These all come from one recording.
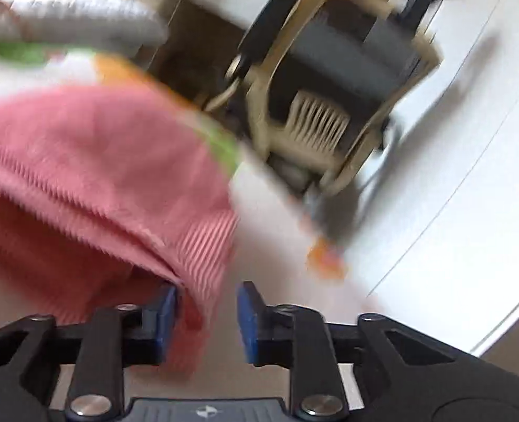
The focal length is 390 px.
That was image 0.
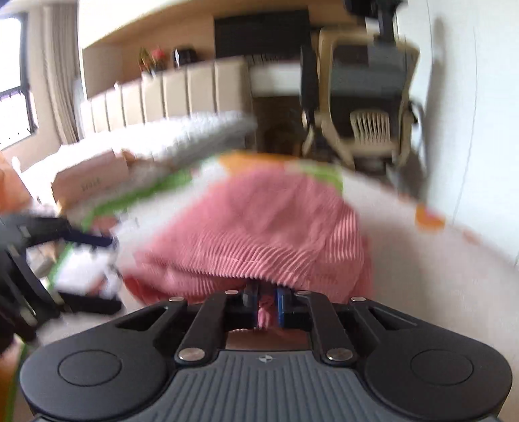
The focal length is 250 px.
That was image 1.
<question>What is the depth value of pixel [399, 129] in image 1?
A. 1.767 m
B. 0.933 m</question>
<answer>B. 0.933 m</answer>
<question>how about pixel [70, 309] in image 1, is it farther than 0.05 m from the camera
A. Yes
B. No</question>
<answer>A. Yes</answer>
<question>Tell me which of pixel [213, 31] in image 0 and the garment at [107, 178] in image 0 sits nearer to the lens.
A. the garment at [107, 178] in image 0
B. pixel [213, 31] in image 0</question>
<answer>A. the garment at [107, 178] in image 0</answer>
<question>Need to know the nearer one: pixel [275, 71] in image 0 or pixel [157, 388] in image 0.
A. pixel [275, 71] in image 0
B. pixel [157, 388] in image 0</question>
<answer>B. pixel [157, 388] in image 0</answer>
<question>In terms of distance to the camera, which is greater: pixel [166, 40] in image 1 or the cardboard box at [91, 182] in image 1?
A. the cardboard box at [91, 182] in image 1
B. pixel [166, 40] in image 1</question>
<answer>B. pixel [166, 40] in image 1</answer>
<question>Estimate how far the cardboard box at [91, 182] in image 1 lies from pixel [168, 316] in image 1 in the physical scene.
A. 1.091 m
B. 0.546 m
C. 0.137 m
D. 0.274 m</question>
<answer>B. 0.546 m</answer>
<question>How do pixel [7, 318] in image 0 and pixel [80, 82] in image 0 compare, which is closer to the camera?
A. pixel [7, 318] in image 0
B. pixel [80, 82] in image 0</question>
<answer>A. pixel [7, 318] in image 0</answer>
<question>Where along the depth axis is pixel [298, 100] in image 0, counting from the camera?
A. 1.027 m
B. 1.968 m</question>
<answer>A. 1.027 m</answer>
